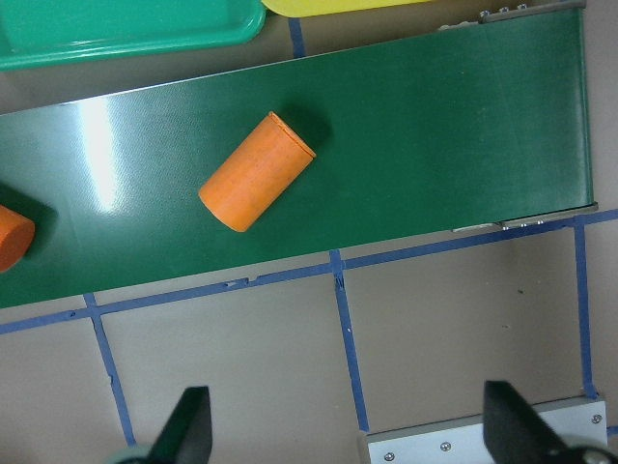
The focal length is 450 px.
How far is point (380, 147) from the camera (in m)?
0.35
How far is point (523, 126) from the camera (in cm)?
34.2
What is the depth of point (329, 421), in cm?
47.0
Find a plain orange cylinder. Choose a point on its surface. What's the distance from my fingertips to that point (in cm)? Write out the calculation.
Where the fingertips would meet: pixel (344, 393), depth: about 16.0 cm
Plain orange cylinder: pixel (273, 155), depth: about 32.1 cm
Ahead = object depth - fingertip depth = 32.1 - 16.0 = 16.1 cm
Right of the fingertips: about -3.8 cm
Down from the fingertips: about -11.3 cm
Straight-line distance = sqrt(ahead^2 + right^2 + down^2) = sqrt(16.1^2 + (-3.8)^2 + (-11.3)^2) = 20.0 cm
